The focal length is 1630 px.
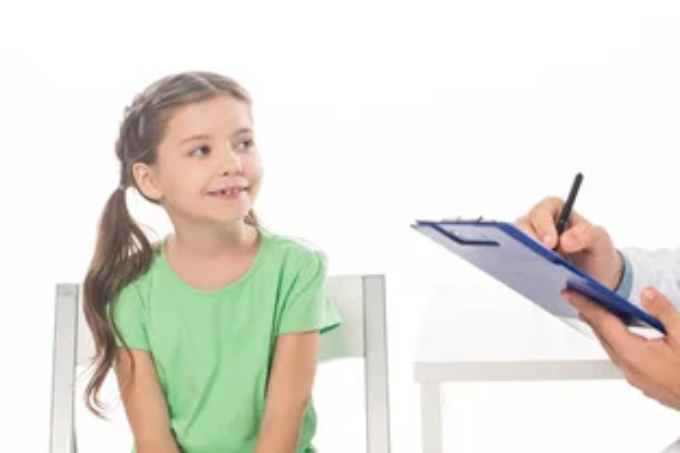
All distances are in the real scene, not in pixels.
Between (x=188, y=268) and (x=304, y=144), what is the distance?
1.24 m

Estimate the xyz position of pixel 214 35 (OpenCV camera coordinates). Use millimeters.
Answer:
(-273, -417, 3593)

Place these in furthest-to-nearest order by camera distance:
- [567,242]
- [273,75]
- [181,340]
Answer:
[273,75], [181,340], [567,242]

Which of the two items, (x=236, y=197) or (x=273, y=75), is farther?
(x=273, y=75)

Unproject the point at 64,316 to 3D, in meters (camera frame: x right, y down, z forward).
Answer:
(-0.41, 0.14, 2.47)

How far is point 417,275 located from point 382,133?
1.09 feet

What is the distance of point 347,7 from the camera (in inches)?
142

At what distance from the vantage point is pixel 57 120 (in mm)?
3629

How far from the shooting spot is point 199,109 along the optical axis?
91.8 inches

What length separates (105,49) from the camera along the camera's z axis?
3611 millimetres

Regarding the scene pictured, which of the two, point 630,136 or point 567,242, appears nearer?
point 567,242

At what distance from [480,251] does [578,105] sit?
1942 millimetres

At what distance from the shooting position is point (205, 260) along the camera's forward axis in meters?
2.42

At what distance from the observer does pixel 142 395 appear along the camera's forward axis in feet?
7.65

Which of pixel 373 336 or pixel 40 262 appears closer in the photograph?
pixel 373 336

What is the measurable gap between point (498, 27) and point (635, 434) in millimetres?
990

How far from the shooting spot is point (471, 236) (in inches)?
65.2

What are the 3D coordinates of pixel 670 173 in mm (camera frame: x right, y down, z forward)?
(733, -119, 3598)

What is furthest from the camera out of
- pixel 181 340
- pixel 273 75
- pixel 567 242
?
pixel 273 75

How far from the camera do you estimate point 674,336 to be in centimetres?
154

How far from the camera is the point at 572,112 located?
361 centimetres

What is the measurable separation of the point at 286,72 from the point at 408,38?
280 mm

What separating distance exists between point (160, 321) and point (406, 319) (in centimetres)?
141
